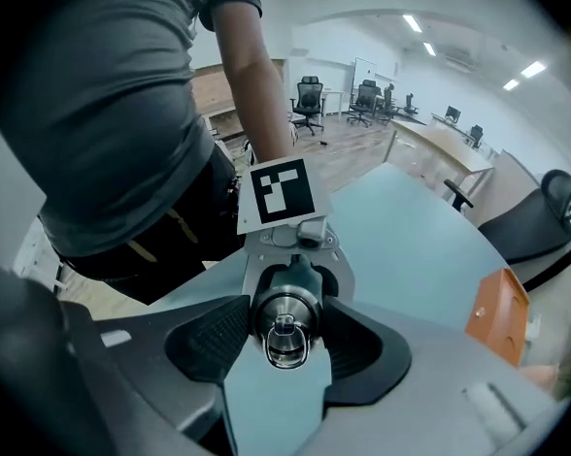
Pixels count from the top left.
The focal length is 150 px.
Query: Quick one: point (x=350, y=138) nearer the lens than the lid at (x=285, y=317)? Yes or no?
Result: No
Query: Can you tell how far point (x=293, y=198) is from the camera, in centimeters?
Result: 12.5cm
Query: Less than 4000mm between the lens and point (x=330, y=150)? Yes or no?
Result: Yes
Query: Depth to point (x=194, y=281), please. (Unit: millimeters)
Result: 239mm
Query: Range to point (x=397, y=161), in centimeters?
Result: 206.3cm
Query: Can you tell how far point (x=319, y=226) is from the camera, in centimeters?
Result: 12.7cm
